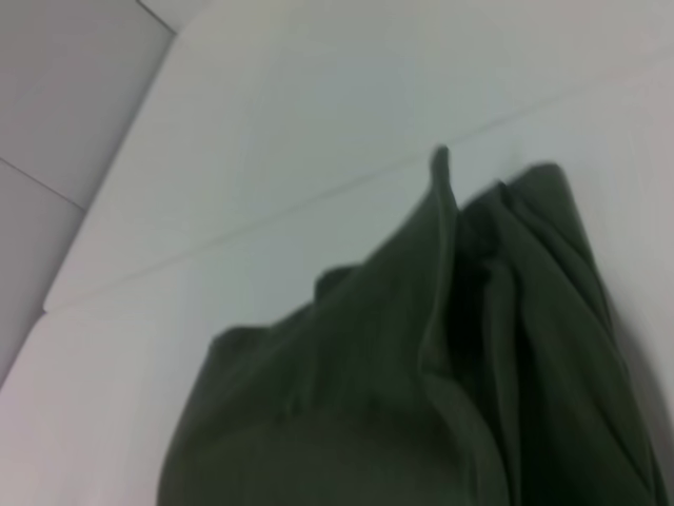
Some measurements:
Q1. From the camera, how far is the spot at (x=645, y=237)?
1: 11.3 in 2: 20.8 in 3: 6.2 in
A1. 1

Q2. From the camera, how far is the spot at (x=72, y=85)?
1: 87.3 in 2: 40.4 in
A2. 2

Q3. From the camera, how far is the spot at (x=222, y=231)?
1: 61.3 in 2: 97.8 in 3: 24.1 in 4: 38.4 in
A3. 3

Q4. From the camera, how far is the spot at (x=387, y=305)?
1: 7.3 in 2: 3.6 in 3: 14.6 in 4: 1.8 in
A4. 3

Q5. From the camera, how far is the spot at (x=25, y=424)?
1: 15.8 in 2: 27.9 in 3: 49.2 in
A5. 2

